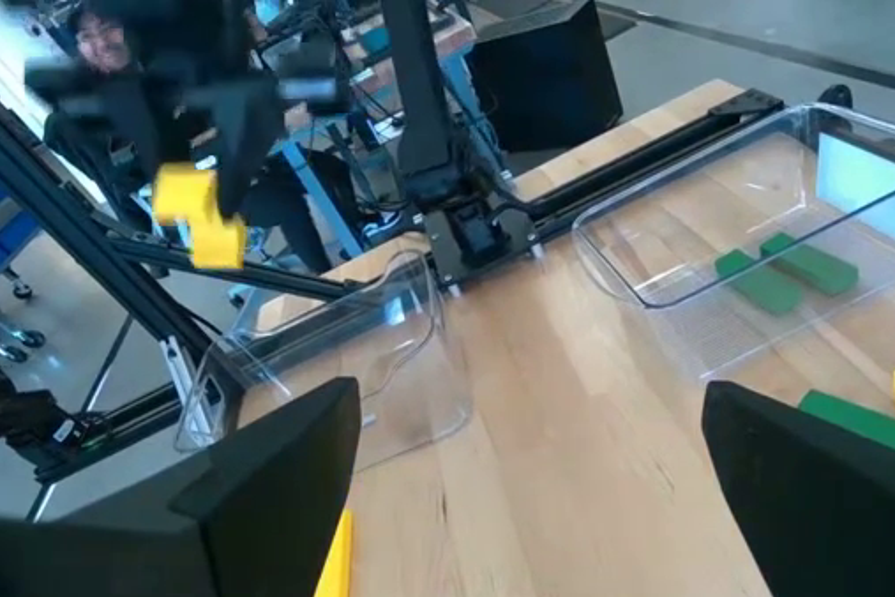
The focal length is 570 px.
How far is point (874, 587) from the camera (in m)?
0.07
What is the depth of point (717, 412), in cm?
10.2
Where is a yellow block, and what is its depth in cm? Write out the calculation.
Pixel: (184, 184)
Edge pixels: (166, 164), (224, 267)
Size in the image = √((224 − 166)² + (267 − 164)²) = 118 px
Actual size ≈ 6.6 cm
Distance = focal length × actual size / size in the image = 570 × 6.6 / 118 = 31.9 cm
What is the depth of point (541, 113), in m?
2.47
